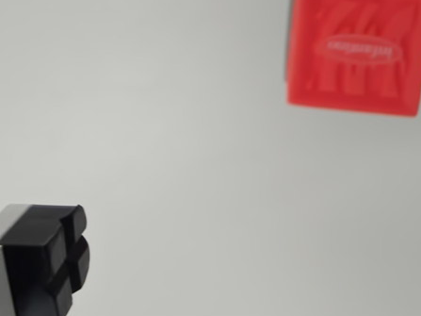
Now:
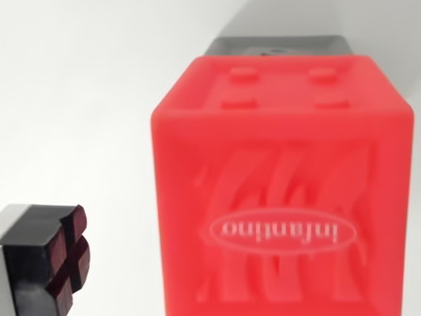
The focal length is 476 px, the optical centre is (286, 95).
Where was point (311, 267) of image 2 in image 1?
[372, 74]
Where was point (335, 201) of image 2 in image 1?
[392, 35]
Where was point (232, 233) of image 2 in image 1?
[332, 47]
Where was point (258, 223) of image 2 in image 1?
[348, 43]
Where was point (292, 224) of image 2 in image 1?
[366, 45]
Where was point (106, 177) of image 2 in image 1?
[199, 65]
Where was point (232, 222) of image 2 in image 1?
[333, 41]
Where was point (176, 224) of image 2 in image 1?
[302, 39]
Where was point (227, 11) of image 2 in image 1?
out of view
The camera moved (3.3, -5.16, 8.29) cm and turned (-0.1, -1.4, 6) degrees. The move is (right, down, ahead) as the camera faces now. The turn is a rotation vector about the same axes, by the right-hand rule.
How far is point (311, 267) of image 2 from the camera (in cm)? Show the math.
Match in image 1: (372, 74)
Lens distortion: small
Without the rotation = (372, 74) rotated by (0.1, 1.4, -6) degrees = (381, 64)
Disparity in y = 64 - 267 = -203 px
Pixels from centre = 64 - 95 = -31 px
Depth = (focal length * move down - pixels from centre * move ahead) / disparity = (476 * (-5.16) - (-31) * 8.29) / (-203) = (-2456.16 - (-256.99)) / (-203) = -2199.17 / (-203) = 10.8 cm
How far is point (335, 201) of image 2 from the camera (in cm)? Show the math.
Match in image 1: (392, 35)
Lens distortion: small
Without the rotation = (392, 35) rotated by (0.1, 1.4, -6) degrees = (397, 22)
Disparity in y = 22 - 201 = -179 px
Pixels from centre = 22 - 95 = -73 px
Depth = (focal length * move down - pixels from centre * move ahead) / disparity = (476 * (-5.16) - (-73) * 8.29) / (-179) = (-2456.16 - (-605.17)) / (-179) = -1850.99 / (-179) = 10.3 cm
